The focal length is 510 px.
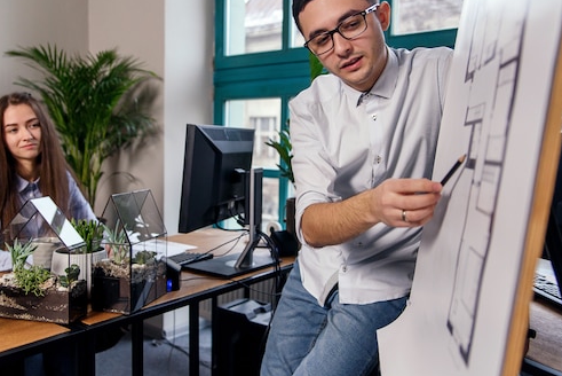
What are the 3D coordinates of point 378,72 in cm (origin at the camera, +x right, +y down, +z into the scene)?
(23, -27, 121)

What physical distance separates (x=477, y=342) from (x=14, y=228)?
129cm

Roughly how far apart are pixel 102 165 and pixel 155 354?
1.35 metres

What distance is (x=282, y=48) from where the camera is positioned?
118 inches

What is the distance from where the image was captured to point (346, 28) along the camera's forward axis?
1.12 meters

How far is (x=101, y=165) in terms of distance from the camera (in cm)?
337

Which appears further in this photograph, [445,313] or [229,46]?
[229,46]

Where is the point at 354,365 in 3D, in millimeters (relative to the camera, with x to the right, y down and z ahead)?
(160, 389, 1126)

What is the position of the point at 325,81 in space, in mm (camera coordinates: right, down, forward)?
(120, -285, 1361)

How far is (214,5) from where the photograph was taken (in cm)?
335

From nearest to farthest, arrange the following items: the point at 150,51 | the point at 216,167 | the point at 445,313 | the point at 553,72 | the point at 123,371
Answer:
the point at 553,72, the point at 445,313, the point at 216,167, the point at 123,371, the point at 150,51

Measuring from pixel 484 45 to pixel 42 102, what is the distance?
10.4 feet

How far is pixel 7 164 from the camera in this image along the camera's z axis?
77.0 inches

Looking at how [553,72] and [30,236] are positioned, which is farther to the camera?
[30,236]

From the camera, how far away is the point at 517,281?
1.19 feet

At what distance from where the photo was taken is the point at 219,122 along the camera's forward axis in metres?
3.33

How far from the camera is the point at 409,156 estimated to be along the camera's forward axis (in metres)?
1.19

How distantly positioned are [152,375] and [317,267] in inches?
68.4

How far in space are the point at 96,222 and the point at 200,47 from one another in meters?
2.14

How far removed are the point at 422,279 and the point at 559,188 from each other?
0.79 metres

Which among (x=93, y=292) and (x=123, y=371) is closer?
(x=93, y=292)

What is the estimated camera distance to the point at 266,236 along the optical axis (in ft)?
6.43

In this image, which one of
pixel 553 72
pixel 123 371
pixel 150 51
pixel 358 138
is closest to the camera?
pixel 553 72
